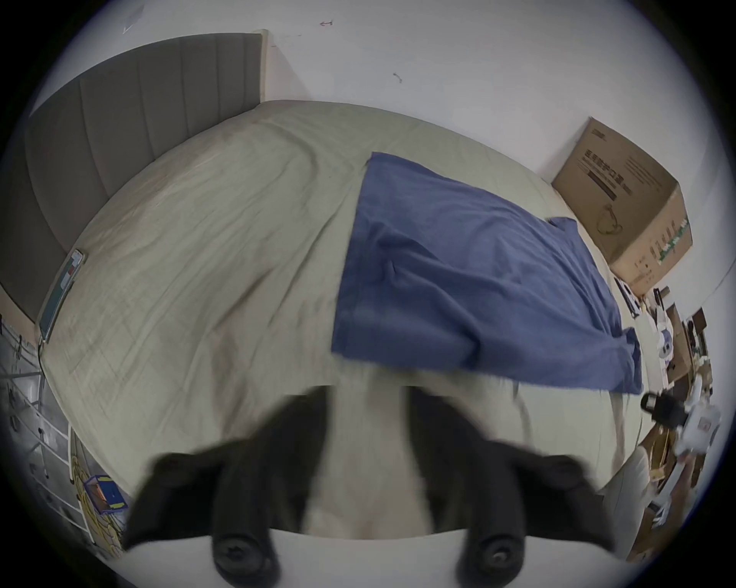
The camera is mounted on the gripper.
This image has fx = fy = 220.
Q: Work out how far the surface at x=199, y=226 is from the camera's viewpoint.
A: 203 millimeters or so.
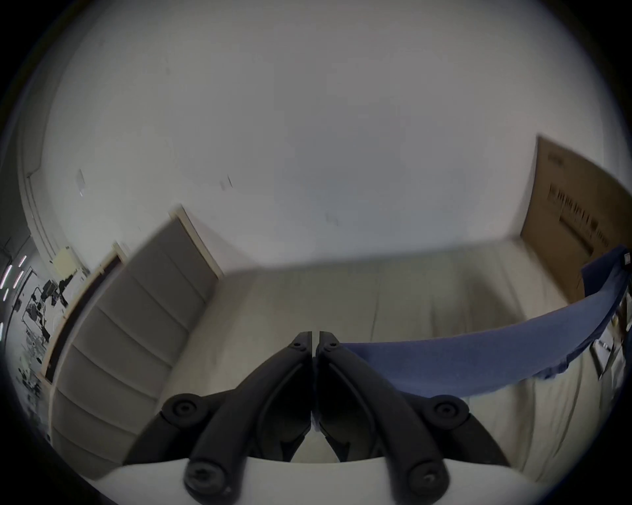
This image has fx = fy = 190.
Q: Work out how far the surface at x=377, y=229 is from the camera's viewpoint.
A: 642 millimeters or so.
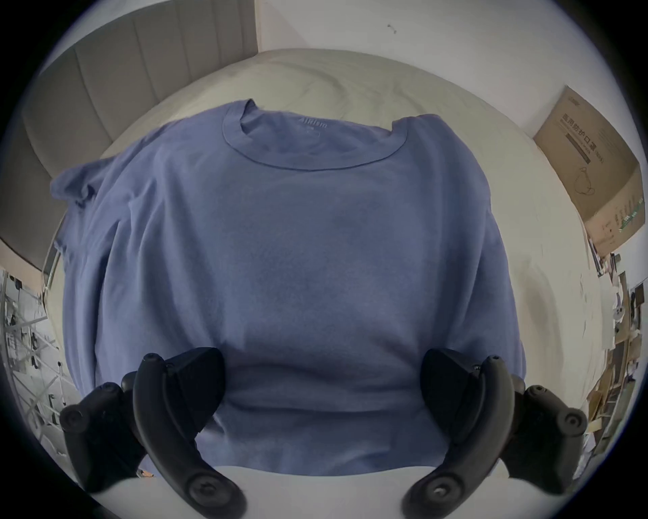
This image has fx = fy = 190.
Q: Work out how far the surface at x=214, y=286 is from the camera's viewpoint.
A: 125 millimeters or so.
